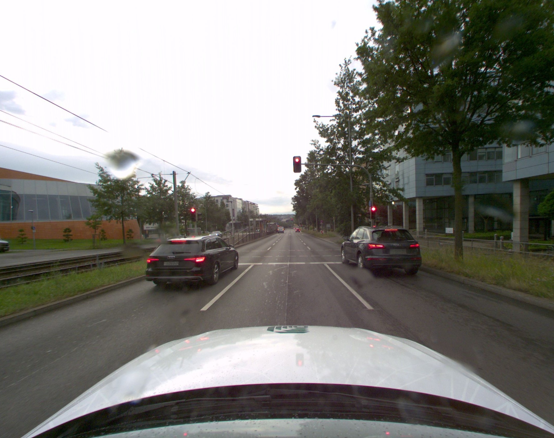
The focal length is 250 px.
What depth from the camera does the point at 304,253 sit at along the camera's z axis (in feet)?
53.1

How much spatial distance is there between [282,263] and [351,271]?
11.9 ft

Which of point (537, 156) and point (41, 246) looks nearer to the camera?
point (537, 156)

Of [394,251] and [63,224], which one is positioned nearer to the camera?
[394,251]

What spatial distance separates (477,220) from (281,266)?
40.0 meters

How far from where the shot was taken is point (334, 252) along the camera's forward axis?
654 inches

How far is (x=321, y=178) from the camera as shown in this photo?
986 inches

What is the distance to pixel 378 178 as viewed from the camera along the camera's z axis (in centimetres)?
2355

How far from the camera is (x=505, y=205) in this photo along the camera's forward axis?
36.5 meters

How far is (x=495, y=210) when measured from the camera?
109 ft

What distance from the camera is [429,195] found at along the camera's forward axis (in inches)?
1456

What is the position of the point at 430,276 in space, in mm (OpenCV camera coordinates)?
(4848, 1780, 7671)

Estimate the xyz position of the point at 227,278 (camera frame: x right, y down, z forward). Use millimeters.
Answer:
(-1572, 1890, 8075)

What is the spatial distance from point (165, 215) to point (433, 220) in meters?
50.3

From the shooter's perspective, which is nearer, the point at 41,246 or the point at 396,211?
the point at 41,246

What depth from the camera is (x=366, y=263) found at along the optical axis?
7.95m

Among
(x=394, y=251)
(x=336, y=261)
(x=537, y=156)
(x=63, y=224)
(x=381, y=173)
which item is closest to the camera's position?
(x=394, y=251)

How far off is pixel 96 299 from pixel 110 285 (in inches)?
37.9

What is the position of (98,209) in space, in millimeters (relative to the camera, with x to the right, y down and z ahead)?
(-28042, -1327, 40561)

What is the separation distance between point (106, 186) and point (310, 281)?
38.8m

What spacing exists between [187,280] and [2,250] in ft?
112

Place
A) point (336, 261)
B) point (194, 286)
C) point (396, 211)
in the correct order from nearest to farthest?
point (194, 286)
point (336, 261)
point (396, 211)

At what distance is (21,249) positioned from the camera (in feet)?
108
